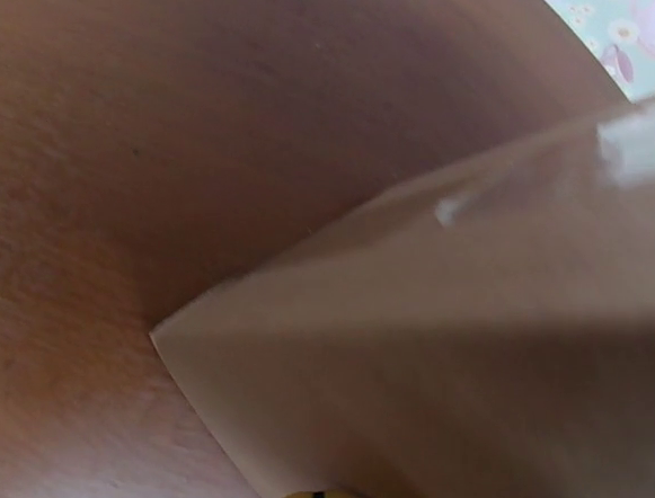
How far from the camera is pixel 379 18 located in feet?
0.804

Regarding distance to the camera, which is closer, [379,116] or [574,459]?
[574,459]

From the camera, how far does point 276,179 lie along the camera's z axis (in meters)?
0.199

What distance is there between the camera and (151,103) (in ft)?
0.572

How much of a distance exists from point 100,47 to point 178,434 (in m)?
0.157

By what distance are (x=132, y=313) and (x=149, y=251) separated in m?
0.024

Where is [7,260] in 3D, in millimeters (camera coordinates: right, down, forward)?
(-113, 3, 139)

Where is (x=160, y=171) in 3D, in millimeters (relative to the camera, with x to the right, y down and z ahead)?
(-64, -30, 174)

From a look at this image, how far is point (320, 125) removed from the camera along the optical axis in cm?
21.4

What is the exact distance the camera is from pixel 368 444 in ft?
0.250

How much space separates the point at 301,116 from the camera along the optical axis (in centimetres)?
20.9

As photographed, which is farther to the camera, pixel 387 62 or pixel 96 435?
pixel 387 62

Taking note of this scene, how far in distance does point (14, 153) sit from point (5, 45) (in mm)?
50

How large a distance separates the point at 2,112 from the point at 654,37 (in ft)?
1.878

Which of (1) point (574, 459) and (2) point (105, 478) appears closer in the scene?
(1) point (574, 459)

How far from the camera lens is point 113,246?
0.161 m

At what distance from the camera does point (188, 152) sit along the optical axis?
0.592 feet
